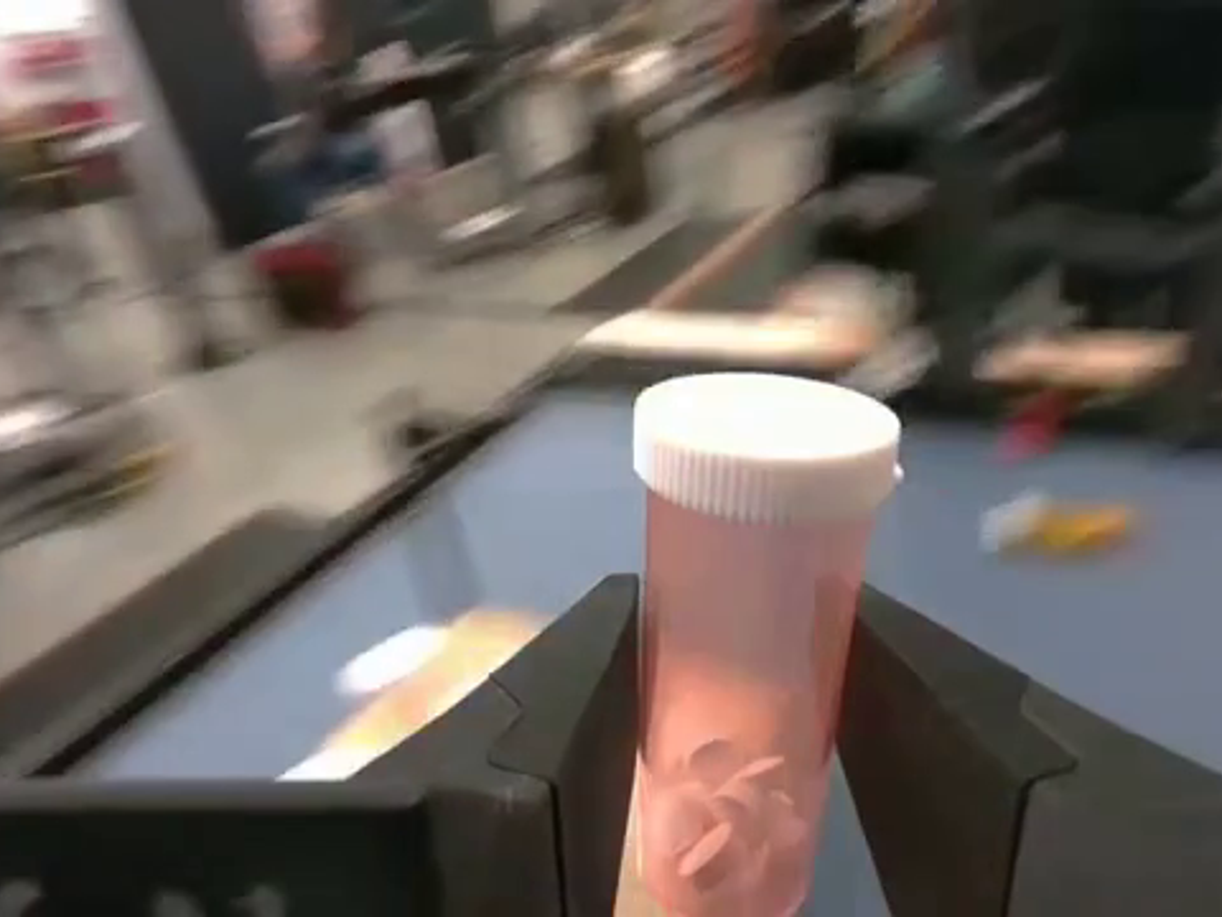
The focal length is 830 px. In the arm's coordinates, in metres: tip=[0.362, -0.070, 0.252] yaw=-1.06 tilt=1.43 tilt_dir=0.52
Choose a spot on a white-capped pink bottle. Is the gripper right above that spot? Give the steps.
White-capped pink bottle: pixel (757, 648)
Going straight down, the gripper lands at: (735, 610)
Error right in the image ≈ 0.001 m
Error up in the image ≈ -0.021 m
Image right, in the arm's axes = (cos(yaw), sin(yaw)) = (cos(-1.06), sin(-1.06)) = (0.489, -0.872)
Image up, in the arm's axes = (-sin(yaw), cos(yaw)) = (0.872, 0.489)
Move = error right × image right + error up × image up = 0.001 × (0.489, -0.872) + (-0.021) × (0.872, 0.489) = (-0.018, -0.011) m
Target = tip + move = (0.362, -0.070) + (-0.018, -0.011) = (0.344, -0.081) m
Length of the move = √((-0.018)² + (-0.011)²) = 0.021 m
Lined up (within 0.02 m)? 0.021 ≥ 0.02, so no
